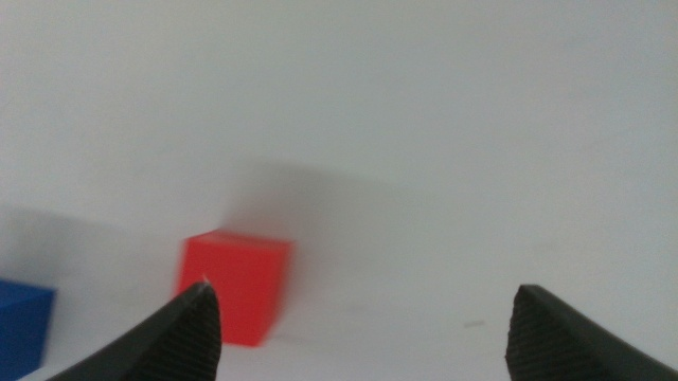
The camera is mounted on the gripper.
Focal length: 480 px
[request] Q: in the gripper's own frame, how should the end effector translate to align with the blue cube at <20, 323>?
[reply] left by 18.6cm, then down by 9.3cm
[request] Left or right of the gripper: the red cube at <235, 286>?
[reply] left
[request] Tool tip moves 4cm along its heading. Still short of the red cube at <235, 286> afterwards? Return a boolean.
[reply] true
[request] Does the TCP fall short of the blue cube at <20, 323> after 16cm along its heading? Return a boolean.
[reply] false
